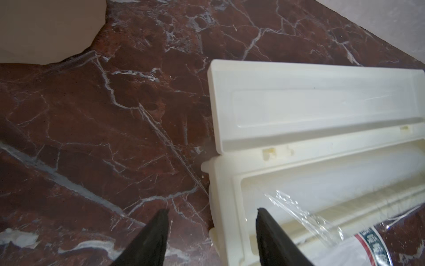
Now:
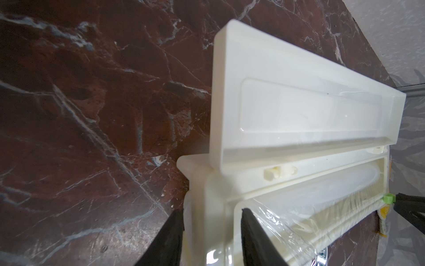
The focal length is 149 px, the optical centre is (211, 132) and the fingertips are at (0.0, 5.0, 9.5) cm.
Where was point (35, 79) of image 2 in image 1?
[131, 100]
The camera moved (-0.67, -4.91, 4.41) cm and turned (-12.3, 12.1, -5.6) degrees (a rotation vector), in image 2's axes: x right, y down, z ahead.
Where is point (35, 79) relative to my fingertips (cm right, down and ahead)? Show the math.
Same point in image 1: (131, 100)
Lens distortion: small
Corrected for the turn = (131, 100) rotated by (12.3, -12.1, 5.6) degrees = (81, 44)
Shift in x = 81 - 35 = 46 px
Pixels from centre = 81 - 211 = -130 px
Depth = (focal length * move right - pixels from centre * move ahead) / shift = (149 * (-0.67) - (-130) * 4.41) / 46 = (-99.83 - (-573.3)) / 46 = 473.47 / 46 = 10.3 cm
Right of the camera ~ -12.2 cm
Down from the camera ~ -3.4 cm
Offset = (right, down, depth) - fingertips = (-12.2, -3.4, 10.3) - (0.0, 5.0, 9.5) = (-12.2, -8.4, 0.8) cm
Between the fingers? no
